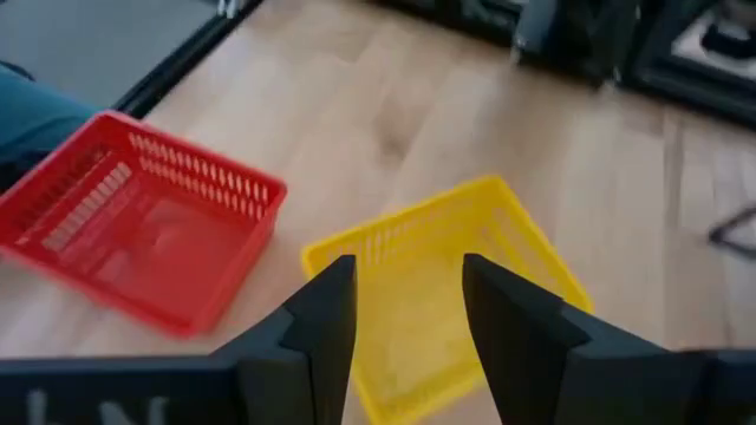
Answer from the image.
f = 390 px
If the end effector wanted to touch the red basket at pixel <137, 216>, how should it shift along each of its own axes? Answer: Left: 7.7 inches, then down: 2.0 inches, then forward: 7.0 inches
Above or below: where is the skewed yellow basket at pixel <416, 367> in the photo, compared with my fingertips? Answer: Below
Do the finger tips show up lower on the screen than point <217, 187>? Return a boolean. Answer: True
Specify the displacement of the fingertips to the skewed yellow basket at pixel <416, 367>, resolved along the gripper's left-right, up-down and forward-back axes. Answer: Right: 0.6 inches, then down: 5.2 inches, then forward: 4.3 inches
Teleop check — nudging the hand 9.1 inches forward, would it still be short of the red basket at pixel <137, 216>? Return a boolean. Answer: False
